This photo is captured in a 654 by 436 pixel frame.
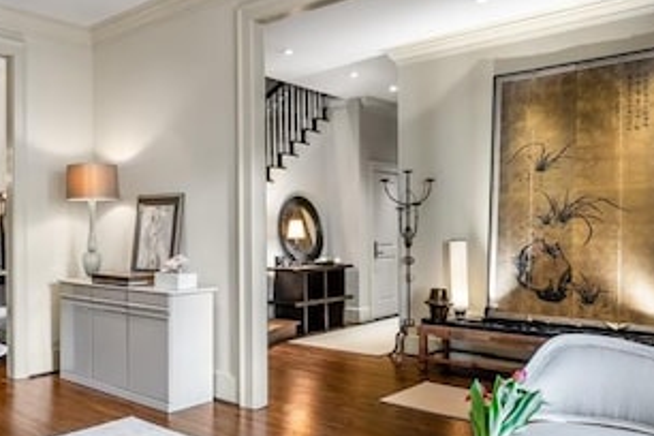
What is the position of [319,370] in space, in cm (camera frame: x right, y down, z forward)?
(-11, 134, 555)

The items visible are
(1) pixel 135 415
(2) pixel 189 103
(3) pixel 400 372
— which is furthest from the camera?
(3) pixel 400 372

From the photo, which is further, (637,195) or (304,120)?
(304,120)

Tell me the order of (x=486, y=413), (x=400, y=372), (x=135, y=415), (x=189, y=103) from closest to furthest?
(x=486, y=413)
(x=135, y=415)
(x=189, y=103)
(x=400, y=372)

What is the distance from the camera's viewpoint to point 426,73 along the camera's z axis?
21.0 feet

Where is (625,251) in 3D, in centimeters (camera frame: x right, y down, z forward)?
(208, 25, 513)

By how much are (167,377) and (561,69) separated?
153 inches

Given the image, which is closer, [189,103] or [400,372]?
[189,103]

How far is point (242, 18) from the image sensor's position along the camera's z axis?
14.0ft

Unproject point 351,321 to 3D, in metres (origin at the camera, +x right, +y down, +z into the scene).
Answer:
(0.25, 1.39, 8.56)

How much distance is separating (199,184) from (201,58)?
926mm

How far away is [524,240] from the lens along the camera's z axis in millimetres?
5561

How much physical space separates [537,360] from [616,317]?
104 inches

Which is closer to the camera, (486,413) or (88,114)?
(486,413)

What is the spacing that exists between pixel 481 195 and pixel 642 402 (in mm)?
3510

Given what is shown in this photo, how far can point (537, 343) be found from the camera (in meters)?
5.19

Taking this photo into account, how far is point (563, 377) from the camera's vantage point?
9.26 feet

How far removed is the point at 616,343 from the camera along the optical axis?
9.27ft

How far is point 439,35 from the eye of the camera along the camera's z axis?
6104mm

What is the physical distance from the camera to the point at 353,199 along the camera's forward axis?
8660mm

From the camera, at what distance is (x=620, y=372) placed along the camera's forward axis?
9.08ft

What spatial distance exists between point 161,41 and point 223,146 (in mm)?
1094

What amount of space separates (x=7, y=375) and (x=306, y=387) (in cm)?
242
